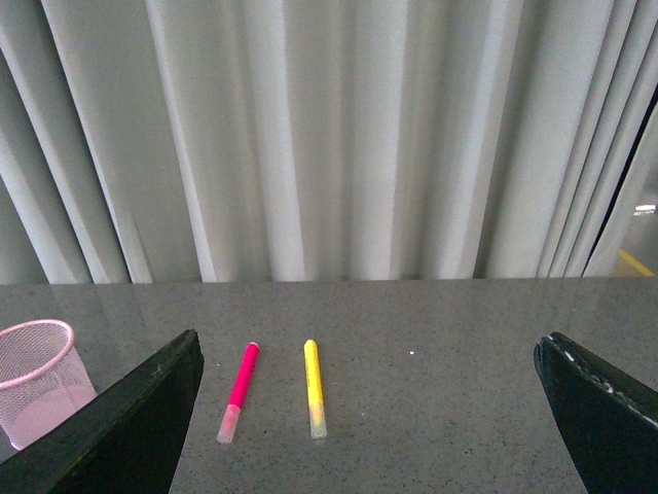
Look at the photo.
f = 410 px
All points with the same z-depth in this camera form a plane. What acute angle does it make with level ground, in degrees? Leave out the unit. 63
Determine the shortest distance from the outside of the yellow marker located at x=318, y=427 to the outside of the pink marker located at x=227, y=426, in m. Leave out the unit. 0.06
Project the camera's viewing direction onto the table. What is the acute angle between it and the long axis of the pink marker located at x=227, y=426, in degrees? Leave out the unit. 5
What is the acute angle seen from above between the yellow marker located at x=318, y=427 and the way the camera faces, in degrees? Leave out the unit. 6
